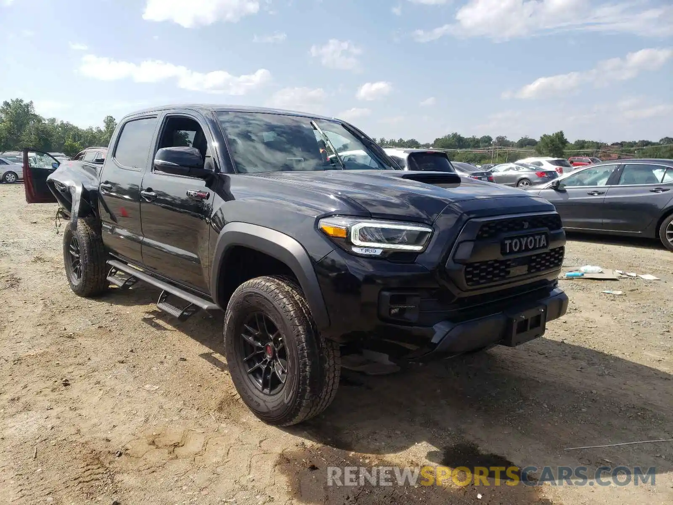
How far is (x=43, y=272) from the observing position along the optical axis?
6750mm

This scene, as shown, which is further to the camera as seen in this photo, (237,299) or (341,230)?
(237,299)

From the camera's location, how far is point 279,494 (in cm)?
239

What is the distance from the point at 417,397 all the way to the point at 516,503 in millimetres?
1113

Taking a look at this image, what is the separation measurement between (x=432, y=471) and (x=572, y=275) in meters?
4.89

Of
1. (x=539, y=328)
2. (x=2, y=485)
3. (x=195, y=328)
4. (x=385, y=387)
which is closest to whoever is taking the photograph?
(x=2, y=485)

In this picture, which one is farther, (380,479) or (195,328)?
(195,328)

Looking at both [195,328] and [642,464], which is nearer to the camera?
[642,464]

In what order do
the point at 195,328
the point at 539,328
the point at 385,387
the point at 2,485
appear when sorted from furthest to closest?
the point at 195,328 → the point at 385,387 → the point at 539,328 → the point at 2,485

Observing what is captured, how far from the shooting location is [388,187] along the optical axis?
113 inches

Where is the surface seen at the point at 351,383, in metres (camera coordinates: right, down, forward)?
(0.11, 0.93, 3.52)

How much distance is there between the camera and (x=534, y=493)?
7.94 ft

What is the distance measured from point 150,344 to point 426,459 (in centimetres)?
266

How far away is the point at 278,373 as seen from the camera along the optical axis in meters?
2.94

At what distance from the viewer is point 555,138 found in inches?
1747

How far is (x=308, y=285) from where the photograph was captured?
8.44 feet

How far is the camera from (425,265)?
2.45m

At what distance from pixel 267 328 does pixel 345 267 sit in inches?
32.5

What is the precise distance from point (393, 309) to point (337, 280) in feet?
1.03

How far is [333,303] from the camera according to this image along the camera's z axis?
2.49 meters

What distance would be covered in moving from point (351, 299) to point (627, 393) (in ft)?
7.76

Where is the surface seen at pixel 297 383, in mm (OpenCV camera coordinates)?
(-212, 707, 2680)

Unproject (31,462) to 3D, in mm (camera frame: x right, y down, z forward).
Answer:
(-1596, 1098, 2602)
